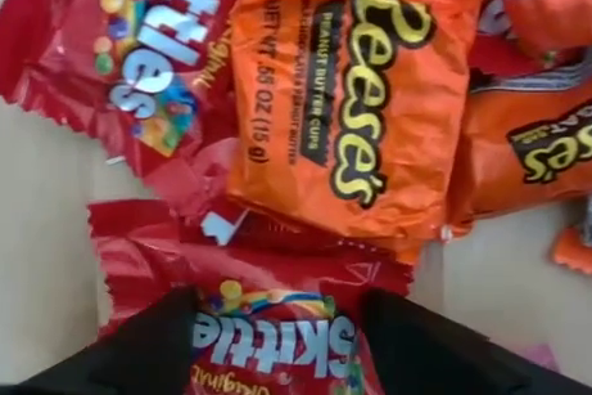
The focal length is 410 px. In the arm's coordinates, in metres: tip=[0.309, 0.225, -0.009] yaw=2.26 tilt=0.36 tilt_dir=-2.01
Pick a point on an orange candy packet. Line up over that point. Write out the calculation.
Orange candy packet: at (563, 21)
Going straight down, the gripper lands at: (283, 298)
Offset right in the picture ≈ 0.052 m
Offset up in the picture ≈ 0.058 m
Picture right, in the arm's axes = (cos(yaw), sin(yaw)) = (cos(2.26), sin(2.26)) = (-0.636, 0.772)
Picture up, in the arm's axes = (-sin(yaw), cos(yaw)) = (-0.772, -0.636)
Move = offset right × picture right + offset up × picture up = 0.052 × (-0.636, 0.772) + 0.058 × (-0.772, -0.636) = (-0.078, 0.003) m
Target = tip + move = (0.309, 0.225) + (-0.078, 0.003) = (0.231, 0.228) m
Length of the move = √((-0.078)² + 0.003²) = 0.078 m
Lined up already (within 0.02 m)? 0.078 ≥ 0.02, so no
